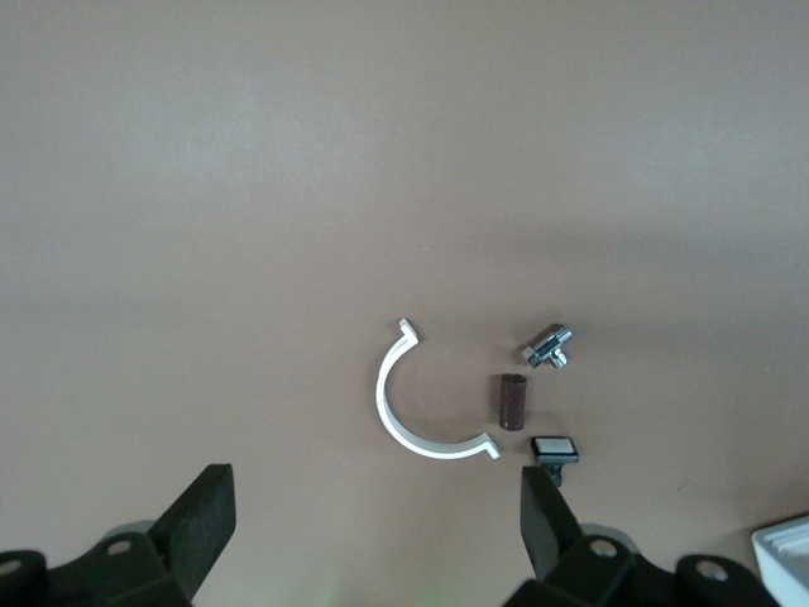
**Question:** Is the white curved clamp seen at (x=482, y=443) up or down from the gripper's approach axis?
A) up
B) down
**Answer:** B

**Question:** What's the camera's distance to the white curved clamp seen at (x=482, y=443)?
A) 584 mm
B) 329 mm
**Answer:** A

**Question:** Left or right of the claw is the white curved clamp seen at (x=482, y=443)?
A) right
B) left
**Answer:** A

